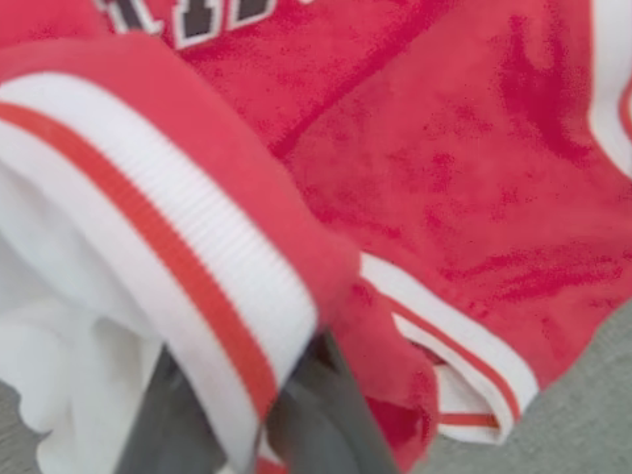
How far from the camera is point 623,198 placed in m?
0.187

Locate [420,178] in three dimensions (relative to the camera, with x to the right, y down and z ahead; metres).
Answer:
(0.028, -0.016, 0.179)

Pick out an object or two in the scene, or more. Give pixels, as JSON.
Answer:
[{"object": "red-and-white striped cuff", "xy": [148, 207]}]

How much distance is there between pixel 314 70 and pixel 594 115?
0.077 metres

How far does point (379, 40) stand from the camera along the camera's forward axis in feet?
0.587

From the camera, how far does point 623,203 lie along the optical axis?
0.186 meters

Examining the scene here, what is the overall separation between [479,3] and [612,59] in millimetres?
36

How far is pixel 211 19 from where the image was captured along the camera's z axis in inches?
6.20

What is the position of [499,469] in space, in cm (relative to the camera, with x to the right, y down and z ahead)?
(4.8, 6.2, 18.4)

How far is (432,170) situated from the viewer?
17.9cm

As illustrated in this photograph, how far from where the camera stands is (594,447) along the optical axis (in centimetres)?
18.8

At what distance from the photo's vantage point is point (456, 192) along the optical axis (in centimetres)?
18.1

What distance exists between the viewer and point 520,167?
0.183m

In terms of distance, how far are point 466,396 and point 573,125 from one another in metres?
0.078
